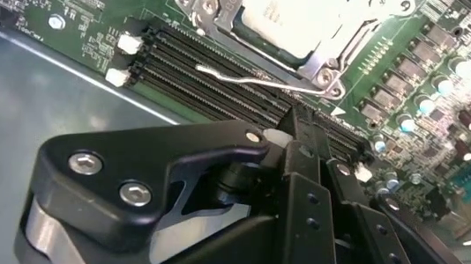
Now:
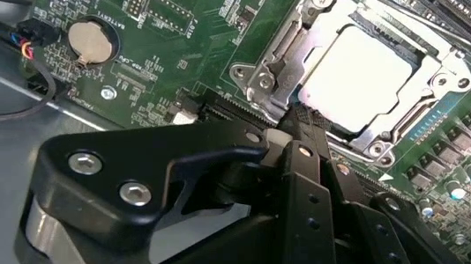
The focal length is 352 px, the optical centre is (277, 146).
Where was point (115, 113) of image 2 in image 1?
[66, 44]
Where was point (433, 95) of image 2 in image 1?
[376, 19]
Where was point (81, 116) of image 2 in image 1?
[31, 47]
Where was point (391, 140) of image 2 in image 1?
[338, 68]
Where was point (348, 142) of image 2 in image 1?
[296, 70]
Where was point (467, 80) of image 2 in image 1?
[408, 3]
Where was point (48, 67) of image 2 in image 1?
out of view
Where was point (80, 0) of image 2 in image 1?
out of view
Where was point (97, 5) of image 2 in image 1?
out of view
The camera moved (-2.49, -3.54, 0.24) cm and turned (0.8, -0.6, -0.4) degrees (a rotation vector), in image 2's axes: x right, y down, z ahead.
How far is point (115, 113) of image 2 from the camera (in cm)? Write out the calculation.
Same point in image 1: (66, 44)
Lens distortion: small
With the camera's turn undone = (66, 44) rotated by (-0.8, 0.6, 0.4) degrees = (72, 48)
Parallax in y = 48 − 113 = -65 px
Pixels from centre = 48 − 146 = -98 px
Depth = (focal length × move down − pixels from centre × move ahead) / parallax = (352 × (-3.54) − (-98) × 0.24) / (-65) = (-1246.08 − (-23.52)) / (-65) = -1222.56 / (-65) = 18.8 cm
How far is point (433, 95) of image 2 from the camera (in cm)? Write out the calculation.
Same point in image 1: (376, 19)
Lens distortion: small
With the camera's turn undone = (376, 19) rotated by (-0.8, 0.6, 0.4) degrees = (380, 25)
Parallax in y = 25 − 95 = -70 px
Pixels from centre = 25 − 146 = -121 px
Depth = (focal length × move down − pixels from centre × move ahead) / parallax = (352 × (-3.54) − (-121) × 0.24) / (-70) = (-1246.08 − (-29.04)) / (-70) = -1217.04 / (-70) = 17.4 cm
